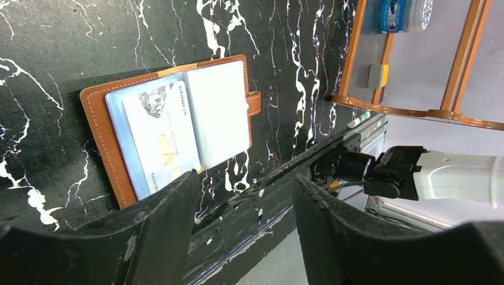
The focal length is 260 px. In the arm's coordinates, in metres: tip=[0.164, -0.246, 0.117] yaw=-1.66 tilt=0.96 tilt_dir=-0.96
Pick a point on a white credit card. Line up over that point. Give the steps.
White credit card: at (158, 113)
Going straight down, the gripper lands at: (163, 143)
Gap right in the image ≈ -0.002 m
Gap up in the image ≈ 0.026 m
Image right, in the arm's axes = (cos(yaw), sin(yaw)) = (cos(-1.66), sin(-1.66)) = (-0.089, -0.996)
Image up, in the arm's axes = (-sin(yaw), cos(yaw)) = (0.996, -0.089)
Move = gap right × image right + gap up × image up = -0.002 × (-0.089, -0.996) + 0.026 × (0.996, -0.089) = (0.026, 0.000) m
Goal = tip + move = (0.164, -0.246) + (0.026, 0.000) = (0.190, -0.246) m
Length of the move = √(0.026² + 0.000²) = 0.026 m
Lined up before moving (within 0.02 m)? 0.026 ≥ 0.02, so no
